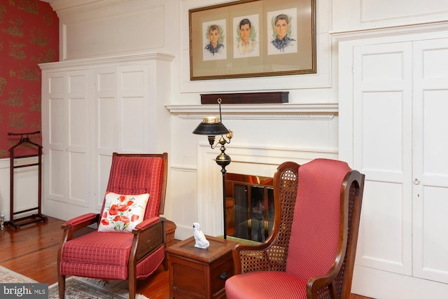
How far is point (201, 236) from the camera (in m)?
2.67
